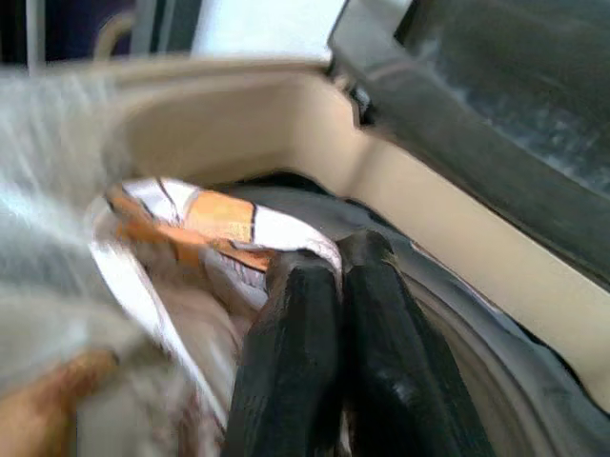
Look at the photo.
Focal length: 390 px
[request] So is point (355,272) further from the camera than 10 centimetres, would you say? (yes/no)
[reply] no
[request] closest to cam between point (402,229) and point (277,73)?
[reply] point (277,73)
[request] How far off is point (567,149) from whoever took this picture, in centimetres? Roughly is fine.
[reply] 29
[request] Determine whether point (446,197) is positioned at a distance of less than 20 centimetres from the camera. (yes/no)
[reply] no
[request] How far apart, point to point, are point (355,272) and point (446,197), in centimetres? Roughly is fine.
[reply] 29
